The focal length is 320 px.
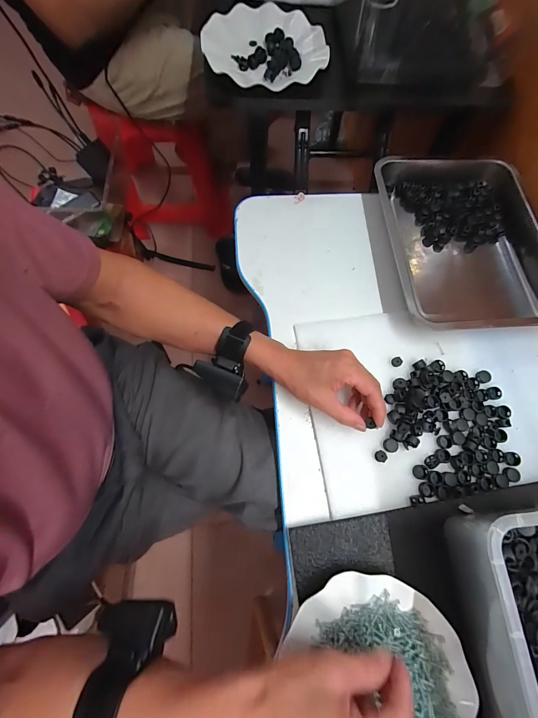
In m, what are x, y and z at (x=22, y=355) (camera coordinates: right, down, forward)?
(-0.210, -0.004, 0.281)

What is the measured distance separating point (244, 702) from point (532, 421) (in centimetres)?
43.8

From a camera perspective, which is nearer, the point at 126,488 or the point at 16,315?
the point at 16,315

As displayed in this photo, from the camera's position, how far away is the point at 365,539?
37.1cm

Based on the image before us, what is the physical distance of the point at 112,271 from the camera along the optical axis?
0.364m

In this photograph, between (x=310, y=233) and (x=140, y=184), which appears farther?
(x=140, y=184)

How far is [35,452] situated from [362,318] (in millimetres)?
406

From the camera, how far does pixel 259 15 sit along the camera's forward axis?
1.562 ft

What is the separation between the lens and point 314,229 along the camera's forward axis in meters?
0.504

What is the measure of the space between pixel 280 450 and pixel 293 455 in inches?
0.67

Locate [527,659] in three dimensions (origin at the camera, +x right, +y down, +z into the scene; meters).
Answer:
(0.178, 0.205, 0.226)

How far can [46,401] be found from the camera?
0.312 meters

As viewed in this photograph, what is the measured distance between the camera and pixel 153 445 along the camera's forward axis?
1.498ft

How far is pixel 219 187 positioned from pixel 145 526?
3.785 ft

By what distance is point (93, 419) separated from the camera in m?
0.384

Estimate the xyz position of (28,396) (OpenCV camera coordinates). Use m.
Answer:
(-0.209, 0.031, 0.291)

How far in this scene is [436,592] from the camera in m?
0.348

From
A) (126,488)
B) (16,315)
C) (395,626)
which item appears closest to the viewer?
(16,315)

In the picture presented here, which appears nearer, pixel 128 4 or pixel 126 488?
pixel 126 488

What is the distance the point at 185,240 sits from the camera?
1236mm

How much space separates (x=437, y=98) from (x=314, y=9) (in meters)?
0.274

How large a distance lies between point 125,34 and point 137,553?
97.2cm

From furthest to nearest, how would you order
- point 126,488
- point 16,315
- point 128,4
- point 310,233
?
point 128,4 > point 310,233 > point 126,488 > point 16,315
